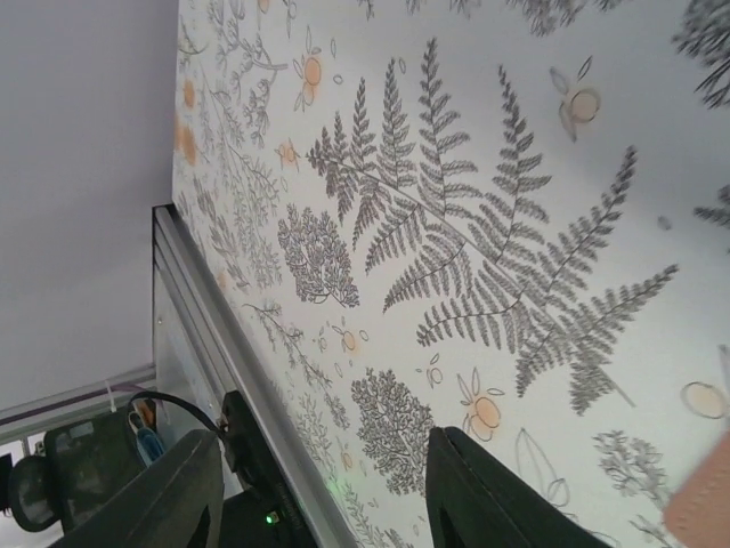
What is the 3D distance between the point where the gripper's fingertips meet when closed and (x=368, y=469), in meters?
0.161

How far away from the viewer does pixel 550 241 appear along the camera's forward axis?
138 millimetres

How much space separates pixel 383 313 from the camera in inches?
8.12

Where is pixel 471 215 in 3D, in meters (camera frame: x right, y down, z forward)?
(0.033, -0.018, 0.158)

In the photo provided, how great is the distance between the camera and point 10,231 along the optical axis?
404mm

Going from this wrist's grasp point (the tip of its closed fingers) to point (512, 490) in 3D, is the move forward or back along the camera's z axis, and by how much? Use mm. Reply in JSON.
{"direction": "back", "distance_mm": 27}

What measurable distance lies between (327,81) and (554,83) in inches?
4.11

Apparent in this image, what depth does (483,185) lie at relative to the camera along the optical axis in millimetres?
152

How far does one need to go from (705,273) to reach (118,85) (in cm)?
40.2

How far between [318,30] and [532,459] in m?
0.180

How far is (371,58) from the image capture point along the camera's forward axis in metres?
0.180

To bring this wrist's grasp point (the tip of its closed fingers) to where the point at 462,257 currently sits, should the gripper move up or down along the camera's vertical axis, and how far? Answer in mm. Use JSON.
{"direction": "up", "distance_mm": 40}

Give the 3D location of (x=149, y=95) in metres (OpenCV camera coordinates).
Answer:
(-0.178, -0.148, 0.391)

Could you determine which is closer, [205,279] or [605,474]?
[605,474]

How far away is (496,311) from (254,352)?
0.727 feet

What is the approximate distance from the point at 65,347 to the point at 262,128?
435mm

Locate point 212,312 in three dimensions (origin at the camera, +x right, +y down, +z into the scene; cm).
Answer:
(-12.6, 3.2, 39.4)

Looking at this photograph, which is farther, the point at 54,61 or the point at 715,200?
the point at 54,61

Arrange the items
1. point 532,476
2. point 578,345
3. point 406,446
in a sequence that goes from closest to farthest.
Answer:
point 578,345 → point 532,476 → point 406,446

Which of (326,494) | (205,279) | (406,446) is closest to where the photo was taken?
(406,446)

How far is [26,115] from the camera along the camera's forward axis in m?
0.349

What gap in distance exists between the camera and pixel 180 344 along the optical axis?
47.8 centimetres

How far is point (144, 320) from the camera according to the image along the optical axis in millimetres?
580

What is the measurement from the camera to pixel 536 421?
0.155 metres

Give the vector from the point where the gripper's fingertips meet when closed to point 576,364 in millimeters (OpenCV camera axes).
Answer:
(65, -10, 45)

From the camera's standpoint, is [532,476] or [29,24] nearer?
[532,476]

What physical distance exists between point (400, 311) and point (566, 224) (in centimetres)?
7.9
